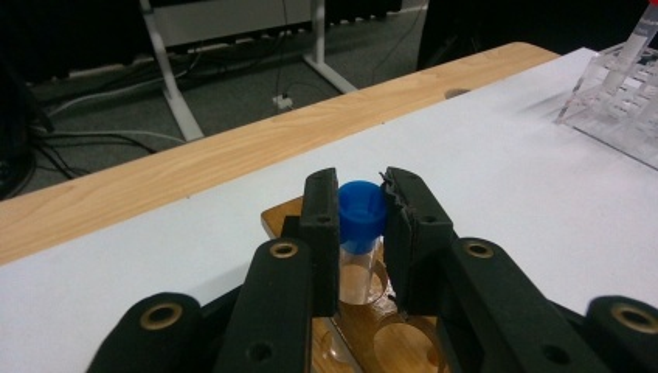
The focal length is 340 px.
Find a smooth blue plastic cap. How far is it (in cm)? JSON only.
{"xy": [362, 205], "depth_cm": 8.9}
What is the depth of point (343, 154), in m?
0.308
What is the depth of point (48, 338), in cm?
18.5
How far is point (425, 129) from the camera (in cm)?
34.1
